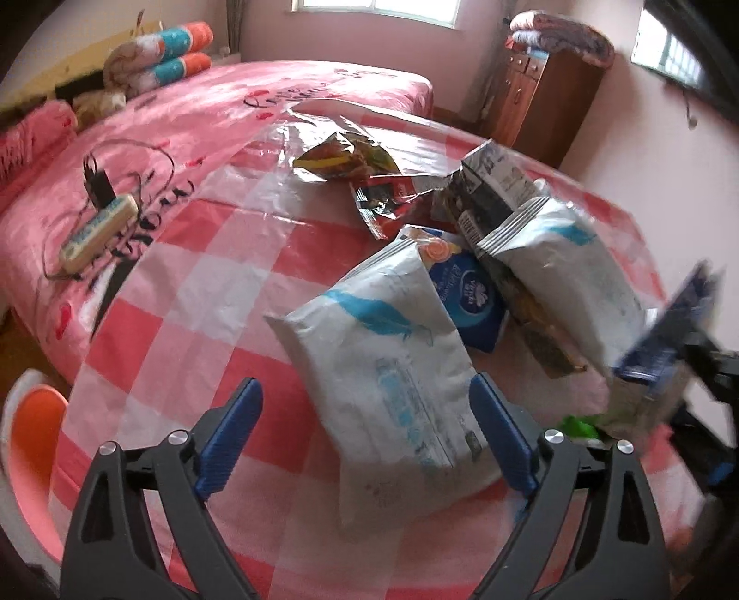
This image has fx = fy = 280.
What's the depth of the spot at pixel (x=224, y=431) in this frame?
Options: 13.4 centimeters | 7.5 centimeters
7.5 centimeters
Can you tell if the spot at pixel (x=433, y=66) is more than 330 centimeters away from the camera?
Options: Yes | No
No
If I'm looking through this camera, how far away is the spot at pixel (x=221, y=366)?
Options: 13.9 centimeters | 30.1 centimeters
13.9 centimeters
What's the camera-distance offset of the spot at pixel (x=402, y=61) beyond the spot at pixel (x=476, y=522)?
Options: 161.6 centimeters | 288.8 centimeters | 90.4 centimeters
161.6 centimeters
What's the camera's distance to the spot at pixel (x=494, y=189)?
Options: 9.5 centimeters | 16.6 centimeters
16.6 centimeters
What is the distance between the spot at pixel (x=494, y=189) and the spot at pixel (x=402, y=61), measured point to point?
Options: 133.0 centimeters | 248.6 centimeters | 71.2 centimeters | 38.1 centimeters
248.6 centimeters
